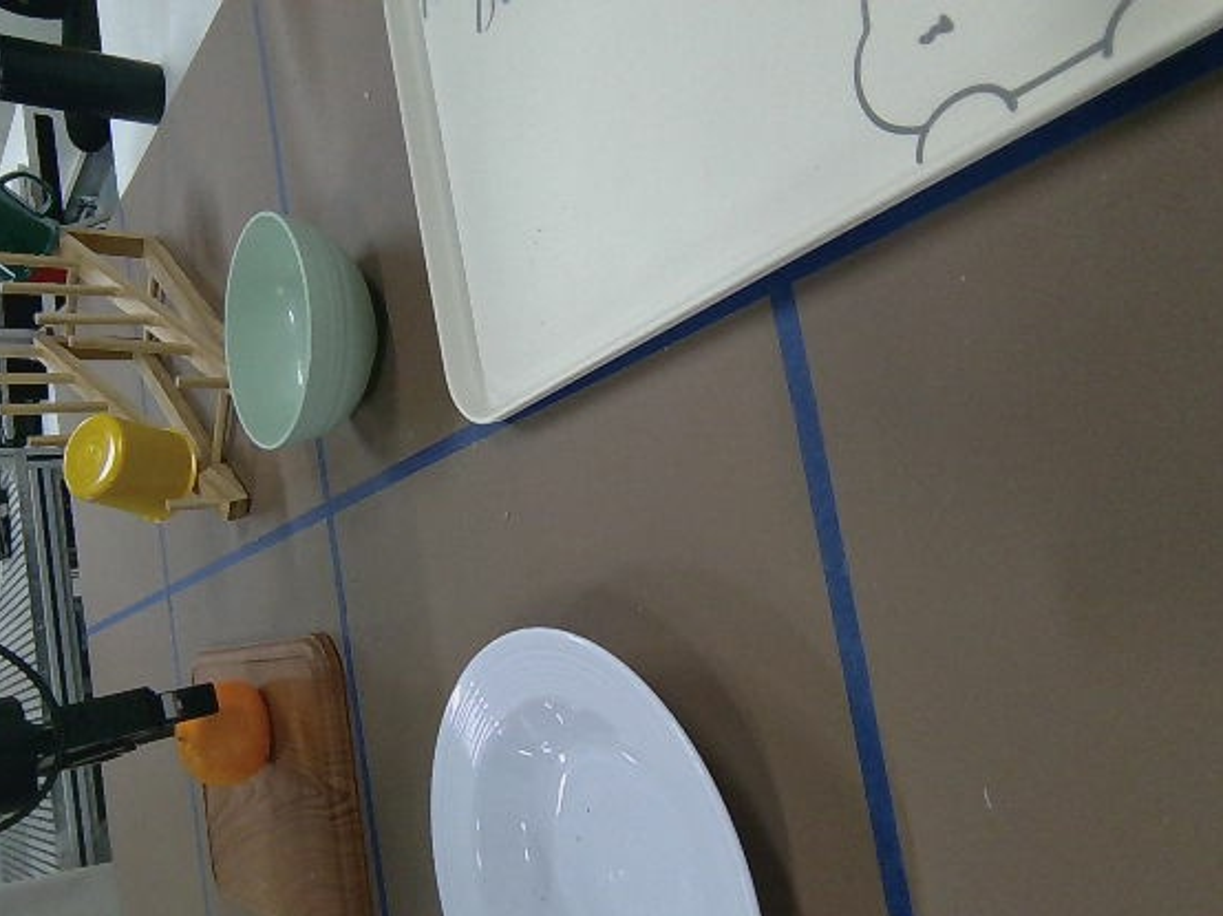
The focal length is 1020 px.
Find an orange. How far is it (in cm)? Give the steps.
Pixel: (221, 749)
Opposite edges: (190, 773), (263, 699)
Size in the image = sqrt((263 - 190)**2 + (773 - 699)**2) = 104 px
Real size ~ 7.1 cm
Distance from the camera = focal length * real size / size in the image = 1020 * 7.1 / 104 = 69.6 cm
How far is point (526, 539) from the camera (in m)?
0.487
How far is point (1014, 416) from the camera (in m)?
0.287
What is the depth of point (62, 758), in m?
0.628
